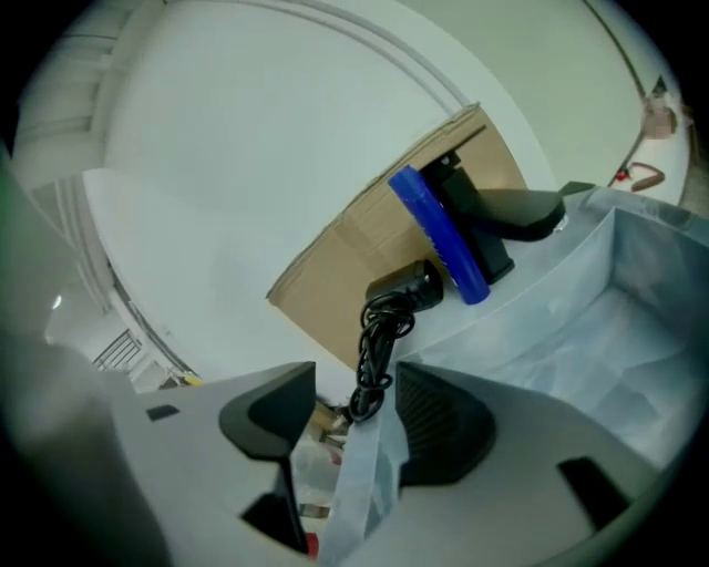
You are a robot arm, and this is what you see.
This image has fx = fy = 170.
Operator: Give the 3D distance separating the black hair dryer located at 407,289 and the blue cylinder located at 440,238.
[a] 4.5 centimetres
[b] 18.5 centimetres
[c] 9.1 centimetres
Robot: c
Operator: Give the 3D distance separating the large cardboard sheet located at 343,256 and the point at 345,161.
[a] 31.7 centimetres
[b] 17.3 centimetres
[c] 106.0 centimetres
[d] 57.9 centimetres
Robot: b
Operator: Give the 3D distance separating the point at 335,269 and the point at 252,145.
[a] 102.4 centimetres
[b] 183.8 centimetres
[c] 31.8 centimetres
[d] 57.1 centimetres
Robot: c
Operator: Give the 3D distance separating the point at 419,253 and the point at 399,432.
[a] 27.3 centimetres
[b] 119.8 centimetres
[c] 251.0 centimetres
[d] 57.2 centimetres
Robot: a
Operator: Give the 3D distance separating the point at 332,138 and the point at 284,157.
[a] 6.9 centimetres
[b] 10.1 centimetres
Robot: b
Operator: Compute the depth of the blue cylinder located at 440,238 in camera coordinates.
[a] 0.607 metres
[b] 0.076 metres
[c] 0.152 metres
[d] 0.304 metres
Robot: c
